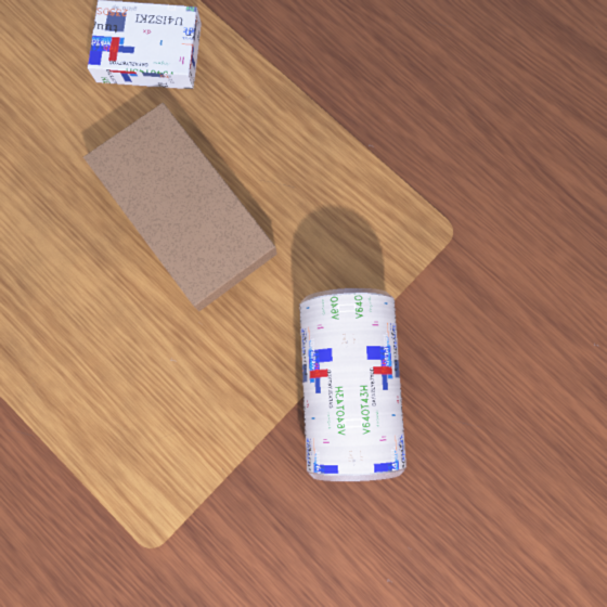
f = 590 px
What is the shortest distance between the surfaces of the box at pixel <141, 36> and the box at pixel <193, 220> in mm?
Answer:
~25 mm
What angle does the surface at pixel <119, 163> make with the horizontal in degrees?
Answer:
~0°
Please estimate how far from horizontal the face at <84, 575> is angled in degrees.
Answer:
~0°
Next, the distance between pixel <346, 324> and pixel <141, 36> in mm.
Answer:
~285 mm
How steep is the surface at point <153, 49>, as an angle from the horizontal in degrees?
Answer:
~0°
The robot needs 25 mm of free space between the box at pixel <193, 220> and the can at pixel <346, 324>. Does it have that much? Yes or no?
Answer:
yes
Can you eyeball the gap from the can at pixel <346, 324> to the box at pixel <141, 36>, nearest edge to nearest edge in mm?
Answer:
~201 mm
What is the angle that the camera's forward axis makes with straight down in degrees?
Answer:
~10°
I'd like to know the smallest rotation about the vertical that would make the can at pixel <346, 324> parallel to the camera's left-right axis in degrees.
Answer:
~87°
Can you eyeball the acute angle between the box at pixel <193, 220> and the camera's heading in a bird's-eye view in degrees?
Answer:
~38°
